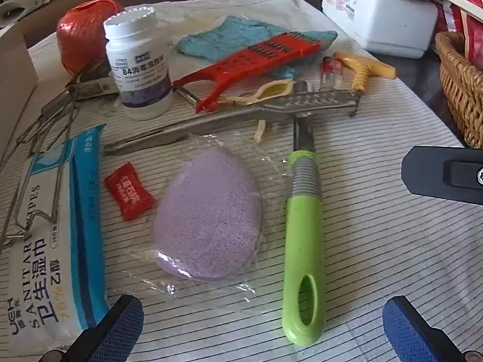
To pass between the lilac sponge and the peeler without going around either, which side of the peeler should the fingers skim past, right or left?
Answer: Left.
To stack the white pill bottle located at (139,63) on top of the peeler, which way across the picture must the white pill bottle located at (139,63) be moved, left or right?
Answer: Right.
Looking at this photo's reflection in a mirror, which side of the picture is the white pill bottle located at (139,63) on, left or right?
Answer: Right.
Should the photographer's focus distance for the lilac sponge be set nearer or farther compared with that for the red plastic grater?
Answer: Nearer.
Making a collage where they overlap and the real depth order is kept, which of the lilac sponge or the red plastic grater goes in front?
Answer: The lilac sponge.
